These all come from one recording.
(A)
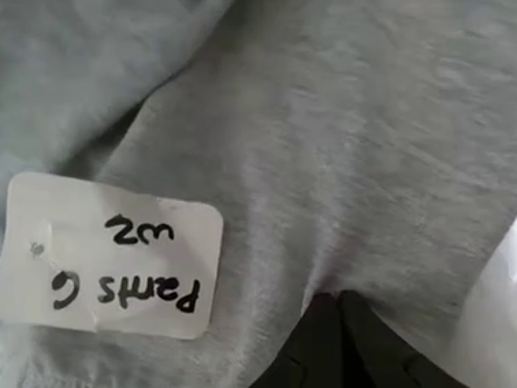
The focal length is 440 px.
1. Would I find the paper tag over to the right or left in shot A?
left
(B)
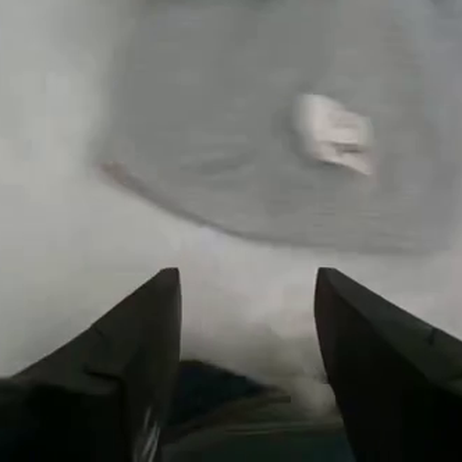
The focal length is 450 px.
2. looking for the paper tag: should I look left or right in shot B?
right
